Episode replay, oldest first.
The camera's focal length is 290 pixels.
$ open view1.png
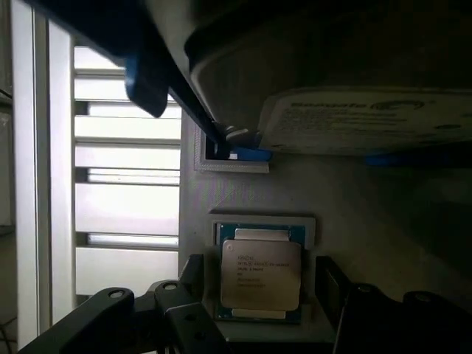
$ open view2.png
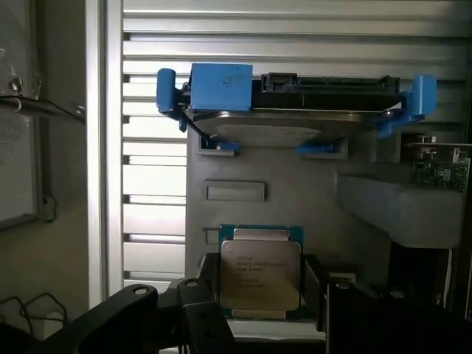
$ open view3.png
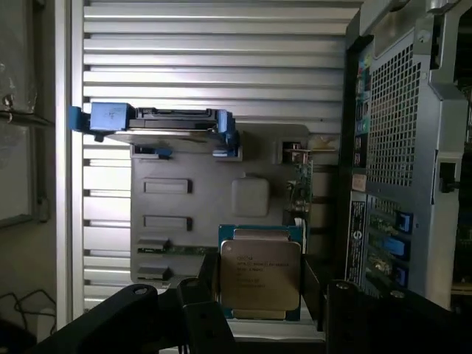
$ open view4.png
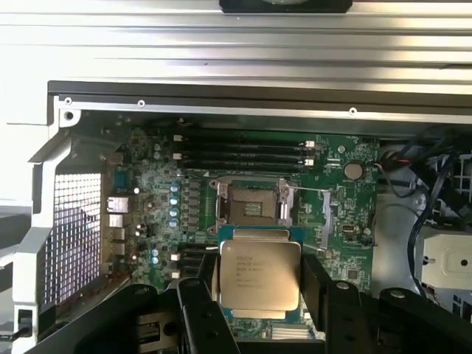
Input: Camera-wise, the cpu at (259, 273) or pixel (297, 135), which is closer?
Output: cpu at (259, 273)
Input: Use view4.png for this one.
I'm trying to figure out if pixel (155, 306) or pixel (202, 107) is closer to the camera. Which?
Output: pixel (155, 306)
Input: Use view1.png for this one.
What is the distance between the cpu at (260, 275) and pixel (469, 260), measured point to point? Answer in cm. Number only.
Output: 11.7
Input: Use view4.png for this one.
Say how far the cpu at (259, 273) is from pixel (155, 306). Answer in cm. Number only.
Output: 5.7
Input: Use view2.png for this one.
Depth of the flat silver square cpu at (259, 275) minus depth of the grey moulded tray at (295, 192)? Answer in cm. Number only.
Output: -14.0
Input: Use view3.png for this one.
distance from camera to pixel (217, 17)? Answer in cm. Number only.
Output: 35.6
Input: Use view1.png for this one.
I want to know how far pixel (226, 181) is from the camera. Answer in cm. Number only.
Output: 16.4
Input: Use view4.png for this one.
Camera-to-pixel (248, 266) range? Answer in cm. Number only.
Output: 14.1
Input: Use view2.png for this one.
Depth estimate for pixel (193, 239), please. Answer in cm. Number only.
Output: 28.4
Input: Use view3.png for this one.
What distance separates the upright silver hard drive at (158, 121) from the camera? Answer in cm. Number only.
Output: 20.9
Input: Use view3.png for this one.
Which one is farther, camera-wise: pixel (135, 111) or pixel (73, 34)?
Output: pixel (73, 34)
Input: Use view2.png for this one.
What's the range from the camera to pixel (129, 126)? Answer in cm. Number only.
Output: 28.8
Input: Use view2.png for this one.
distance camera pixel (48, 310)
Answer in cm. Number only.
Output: 118.4
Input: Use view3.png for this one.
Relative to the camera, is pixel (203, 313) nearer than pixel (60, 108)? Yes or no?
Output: yes
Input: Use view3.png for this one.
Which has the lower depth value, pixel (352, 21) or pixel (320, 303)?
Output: pixel (320, 303)
